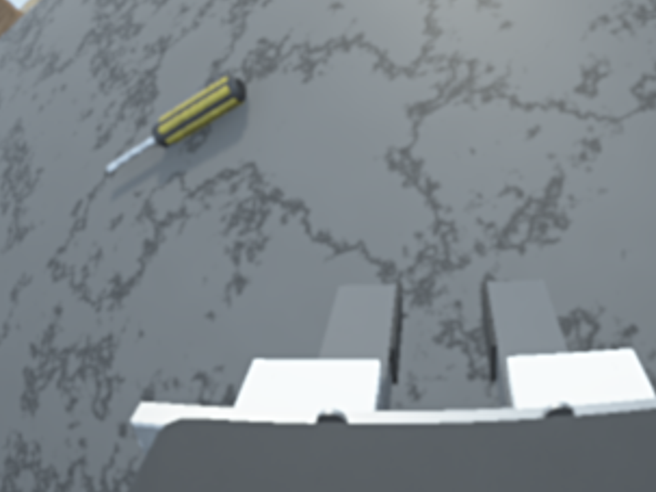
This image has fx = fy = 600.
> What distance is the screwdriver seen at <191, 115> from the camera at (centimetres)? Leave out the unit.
39.7
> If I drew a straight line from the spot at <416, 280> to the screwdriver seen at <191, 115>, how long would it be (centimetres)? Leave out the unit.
21.3
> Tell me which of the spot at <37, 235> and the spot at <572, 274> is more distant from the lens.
spot at <37, 235>
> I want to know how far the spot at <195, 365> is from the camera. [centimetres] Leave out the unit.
31.9
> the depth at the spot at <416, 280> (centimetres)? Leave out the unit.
26.7
